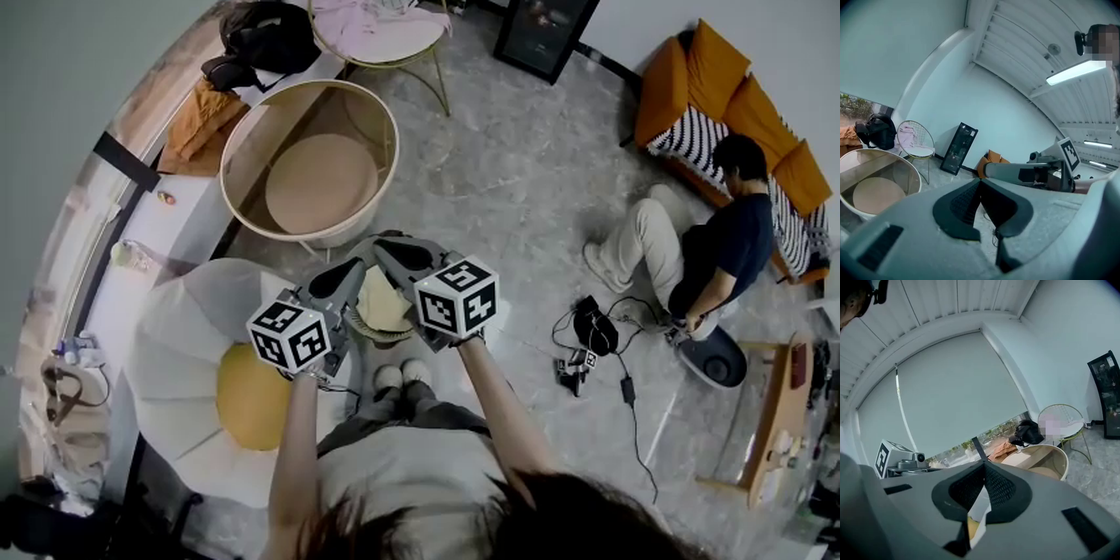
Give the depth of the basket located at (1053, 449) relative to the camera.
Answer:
59.0 cm
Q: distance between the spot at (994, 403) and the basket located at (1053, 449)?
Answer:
88.6 cm
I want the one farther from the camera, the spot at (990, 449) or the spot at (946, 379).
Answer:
The spot at (990, 449)
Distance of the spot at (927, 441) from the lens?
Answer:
102.0 cm
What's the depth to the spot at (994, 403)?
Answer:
111.4 cm
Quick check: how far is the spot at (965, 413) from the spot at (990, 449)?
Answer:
71.2 cm
